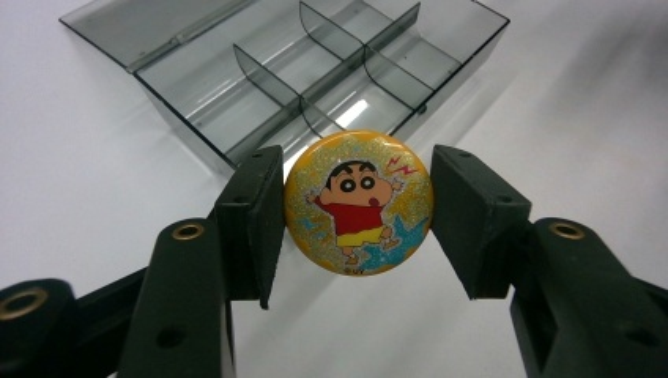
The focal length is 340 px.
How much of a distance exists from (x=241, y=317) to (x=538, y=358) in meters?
0.14

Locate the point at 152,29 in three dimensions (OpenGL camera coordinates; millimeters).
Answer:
(-135, 119, -251)

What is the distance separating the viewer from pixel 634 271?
187 millimetres

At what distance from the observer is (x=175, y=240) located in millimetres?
68

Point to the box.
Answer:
(315, 77)

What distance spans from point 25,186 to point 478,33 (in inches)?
12.58

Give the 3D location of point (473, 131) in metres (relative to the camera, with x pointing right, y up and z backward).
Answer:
(0.091, 0.038, -0.224)

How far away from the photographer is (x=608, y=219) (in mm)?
200

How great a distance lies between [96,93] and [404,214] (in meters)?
0.23

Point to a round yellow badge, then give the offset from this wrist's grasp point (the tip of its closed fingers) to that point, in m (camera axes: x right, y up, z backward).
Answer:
[358, 203], offset (-0.004, -0.002, 0.022)

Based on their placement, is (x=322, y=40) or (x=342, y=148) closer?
(x=342, y=148)

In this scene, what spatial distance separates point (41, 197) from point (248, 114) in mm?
125

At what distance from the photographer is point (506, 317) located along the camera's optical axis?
0.571 ft

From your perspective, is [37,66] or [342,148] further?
[37,66]

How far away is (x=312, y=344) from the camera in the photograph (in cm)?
16.5

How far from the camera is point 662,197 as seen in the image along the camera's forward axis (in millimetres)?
208

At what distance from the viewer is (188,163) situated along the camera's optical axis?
205mm

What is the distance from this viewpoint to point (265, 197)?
0.08 m

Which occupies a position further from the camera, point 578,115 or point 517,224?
point 578,115
